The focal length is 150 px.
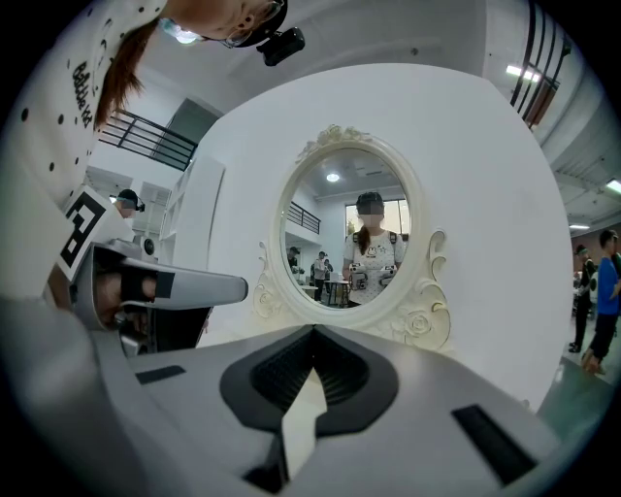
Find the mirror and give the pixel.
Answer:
(350, 239)

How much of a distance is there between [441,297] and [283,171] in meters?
0.715

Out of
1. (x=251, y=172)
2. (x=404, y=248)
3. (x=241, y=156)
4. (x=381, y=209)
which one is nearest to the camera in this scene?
(x=404, y=248)

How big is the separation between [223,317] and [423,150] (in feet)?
3.856

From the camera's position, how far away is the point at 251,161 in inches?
30.69

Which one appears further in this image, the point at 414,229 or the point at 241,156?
the point at 241,156

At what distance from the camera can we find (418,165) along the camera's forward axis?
1.066 ft

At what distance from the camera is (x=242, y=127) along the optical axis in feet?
3.356

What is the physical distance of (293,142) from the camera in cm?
59.7

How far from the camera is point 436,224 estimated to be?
0.293 m

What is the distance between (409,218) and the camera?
0.333m

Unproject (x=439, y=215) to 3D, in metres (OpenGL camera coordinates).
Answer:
(0.313, 0.089, -0.292)

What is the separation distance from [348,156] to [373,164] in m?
0.100

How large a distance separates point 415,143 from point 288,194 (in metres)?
0.484

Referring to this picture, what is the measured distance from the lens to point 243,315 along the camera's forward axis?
2.071 feet

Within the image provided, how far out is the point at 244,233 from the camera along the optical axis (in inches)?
27.66

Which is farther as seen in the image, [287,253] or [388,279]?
[287,253]

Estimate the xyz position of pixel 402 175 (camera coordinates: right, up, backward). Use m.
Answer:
(0.244, 0.208, -0.340)
